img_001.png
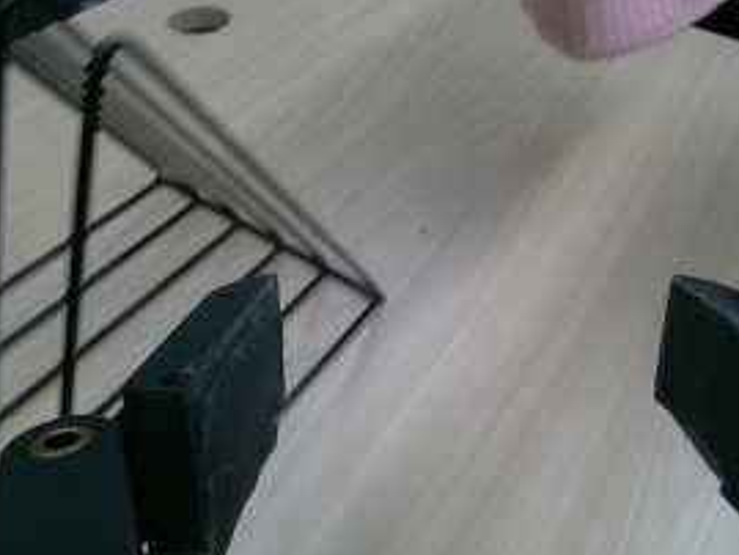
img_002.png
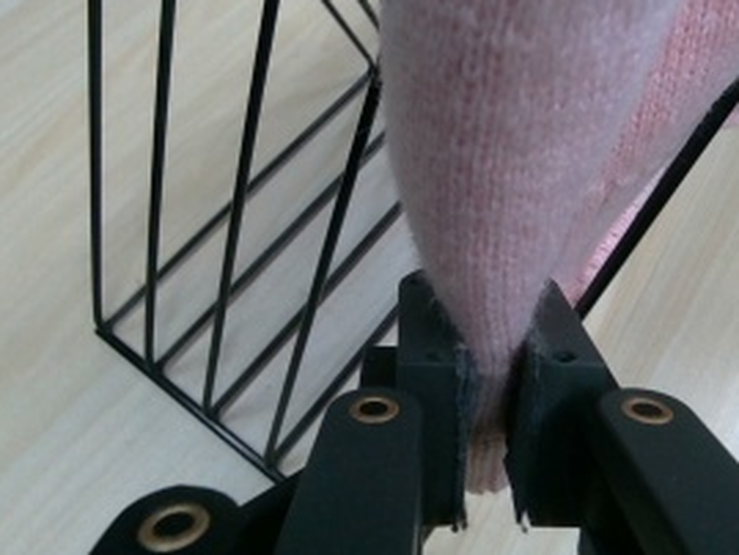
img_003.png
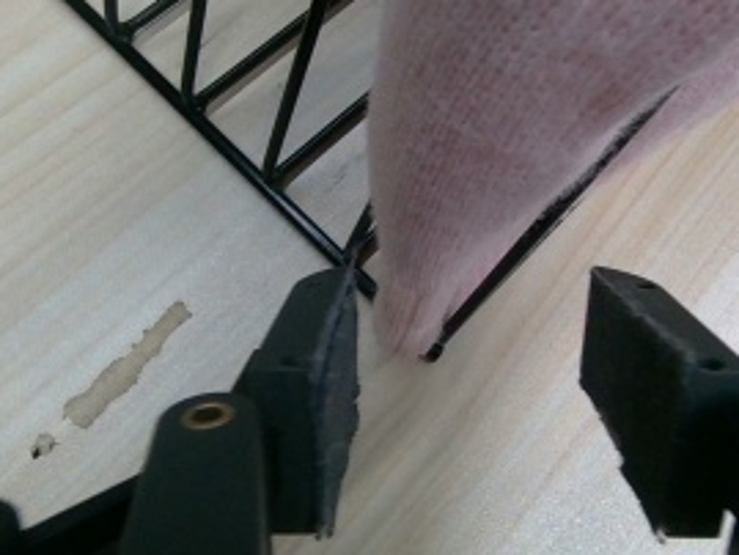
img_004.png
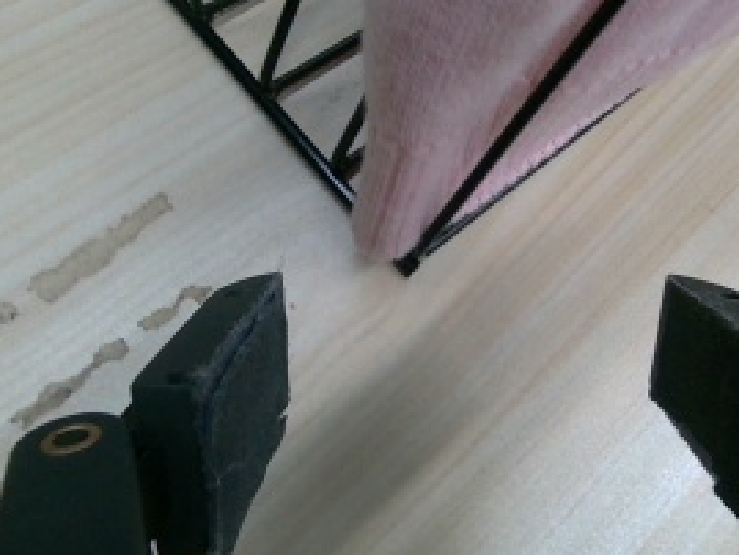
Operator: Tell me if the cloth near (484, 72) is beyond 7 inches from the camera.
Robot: No.
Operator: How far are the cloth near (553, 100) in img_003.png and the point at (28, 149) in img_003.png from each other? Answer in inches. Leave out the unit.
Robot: 6.2
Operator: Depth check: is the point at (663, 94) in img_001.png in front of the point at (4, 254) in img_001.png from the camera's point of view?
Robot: No.
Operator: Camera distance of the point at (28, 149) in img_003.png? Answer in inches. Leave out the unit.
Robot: 6.8
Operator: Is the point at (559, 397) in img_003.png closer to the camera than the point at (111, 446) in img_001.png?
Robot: No.
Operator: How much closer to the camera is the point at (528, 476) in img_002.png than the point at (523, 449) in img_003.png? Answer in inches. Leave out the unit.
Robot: 2.9
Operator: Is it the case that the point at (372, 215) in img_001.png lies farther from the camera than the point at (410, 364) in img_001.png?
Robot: Yes.
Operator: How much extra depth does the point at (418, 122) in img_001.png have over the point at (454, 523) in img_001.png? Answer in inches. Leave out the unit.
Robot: 6.9
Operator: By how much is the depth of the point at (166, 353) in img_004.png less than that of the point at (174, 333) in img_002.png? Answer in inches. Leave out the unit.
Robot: 7.4
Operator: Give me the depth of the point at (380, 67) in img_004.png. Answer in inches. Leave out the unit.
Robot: 3.8
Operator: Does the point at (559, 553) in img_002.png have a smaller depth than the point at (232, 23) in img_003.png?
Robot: No.
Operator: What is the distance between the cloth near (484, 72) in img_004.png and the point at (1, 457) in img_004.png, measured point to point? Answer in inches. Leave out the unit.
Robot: 5.3
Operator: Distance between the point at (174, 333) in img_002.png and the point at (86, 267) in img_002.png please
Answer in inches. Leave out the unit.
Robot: 2.2
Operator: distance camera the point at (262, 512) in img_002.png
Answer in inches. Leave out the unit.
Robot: 2.5
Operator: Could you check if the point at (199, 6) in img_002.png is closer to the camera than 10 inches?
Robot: No.
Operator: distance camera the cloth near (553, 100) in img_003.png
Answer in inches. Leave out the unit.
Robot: 2.5
